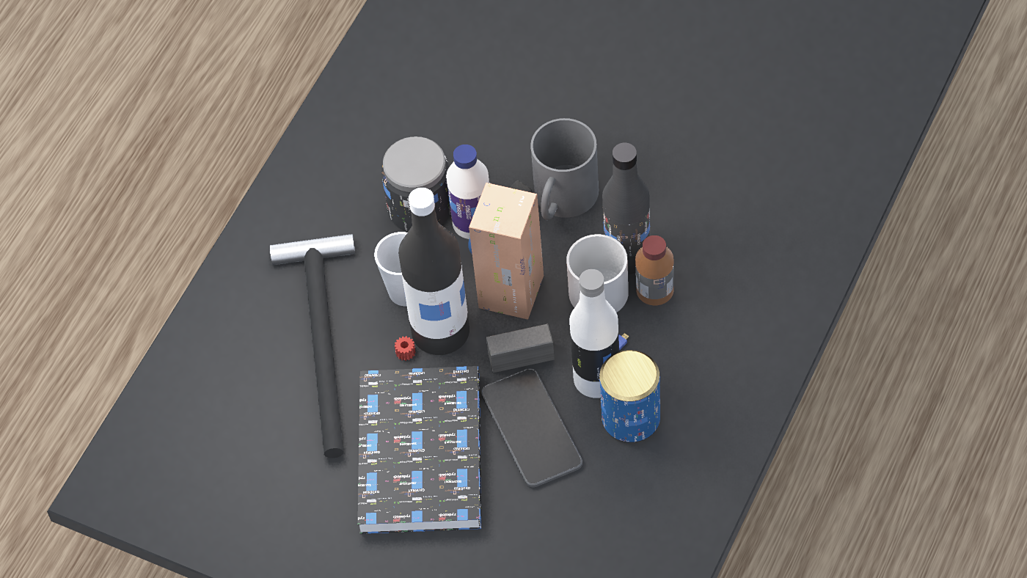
What distance separates the gear near (405, 348) from the camera?
roughly 11.3ft
What distance separates the jar near (414, 172) from the camera?
roughly 11.4ft
What distance separates the spot at pixel (605, 199) from the camera?
roughly 11.2ft
What distance separates the bottle near (626, 204) from the camera?
roughly 11.1ft
What distance separates the spot at pixel (863, 60) from the camera?
roughly 12.1ft
What distance separates the spot at pixel (673, 281) from the camera?
roughly 11.4ft
Please compute the straight-line distance between the jar near (414, 172) and the bottle near (626, 204).
roughly 1.0ft
